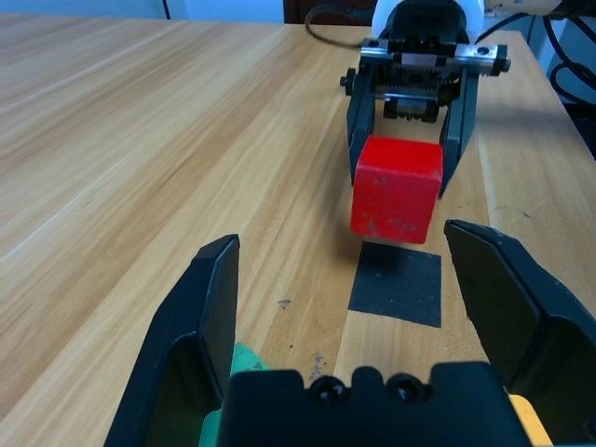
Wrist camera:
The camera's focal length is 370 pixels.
Query: Tell me the distance from the camera to pixel column 125, row 269. (Unit: centimetres) Format: JSON
Result: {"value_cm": 22.9}
Query: How far does pixel column 208, row 227 sit from pixel column 213, row 226 (centimetres)? Format: JSON
Result: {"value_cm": 0.4}
Query: Checking: how far is pixel column 182, row 362 from pixel column 226, row 63 (centimetres)? Format: JSON
Result: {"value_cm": 51.0}
Query: Seen from the camera, which is farther off, pixel column 226, row 63 or pixel column 182, row 362? Format: JSON
Result: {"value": "pixel column 226, row 63"}
Query: Please determine how far apart pixel column 125, row 269 and pixel column 215, row 362 are. (Unit: centimetres) Format: JSON
Result: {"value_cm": 17.2}
Query: At what distance from the camera does pixel column 208, row 227 appear (centimetres)? Format: JSON
Result: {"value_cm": 25.7}
